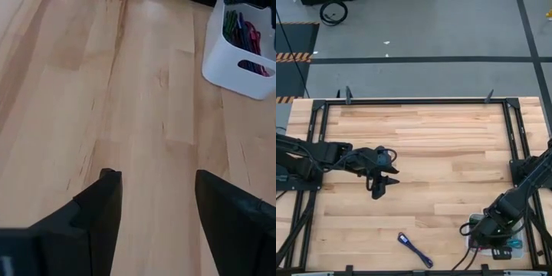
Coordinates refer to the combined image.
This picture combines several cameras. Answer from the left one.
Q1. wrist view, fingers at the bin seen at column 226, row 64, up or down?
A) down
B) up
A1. B

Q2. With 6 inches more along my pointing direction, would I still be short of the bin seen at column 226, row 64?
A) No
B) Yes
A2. B

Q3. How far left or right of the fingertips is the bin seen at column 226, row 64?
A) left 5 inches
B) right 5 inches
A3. B

